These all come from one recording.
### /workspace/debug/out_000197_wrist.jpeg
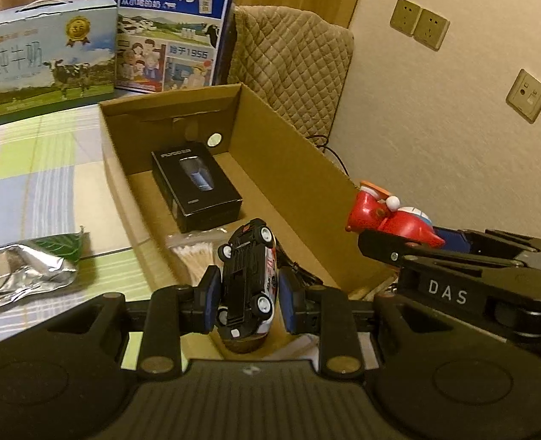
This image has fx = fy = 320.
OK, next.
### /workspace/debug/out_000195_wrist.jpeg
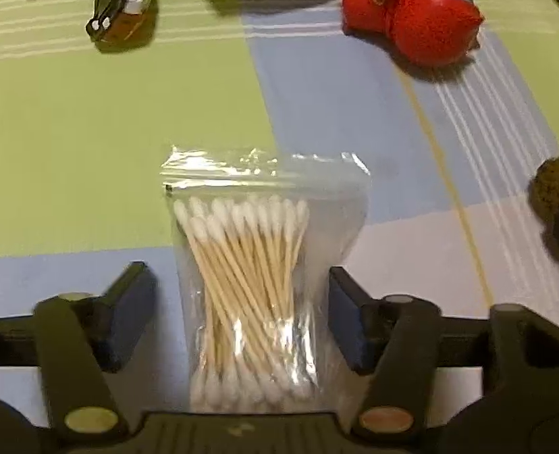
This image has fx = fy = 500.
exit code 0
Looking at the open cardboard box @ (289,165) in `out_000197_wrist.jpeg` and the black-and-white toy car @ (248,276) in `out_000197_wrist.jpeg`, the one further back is the open cardboard box.
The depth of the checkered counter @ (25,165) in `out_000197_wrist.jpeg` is 383 millimetres.
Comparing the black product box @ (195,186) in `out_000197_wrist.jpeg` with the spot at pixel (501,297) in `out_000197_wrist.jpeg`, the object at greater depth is the black product box @ (195,186) in `out_000197_wrist.jpeg`.
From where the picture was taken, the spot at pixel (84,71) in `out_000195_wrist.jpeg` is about 200 millimetres away.
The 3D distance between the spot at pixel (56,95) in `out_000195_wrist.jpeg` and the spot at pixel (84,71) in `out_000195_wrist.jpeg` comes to 17 millimetres.
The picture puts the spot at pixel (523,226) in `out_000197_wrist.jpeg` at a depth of 558 millimetres.
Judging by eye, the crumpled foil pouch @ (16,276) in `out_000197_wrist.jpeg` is 258 millimetres from the camera.
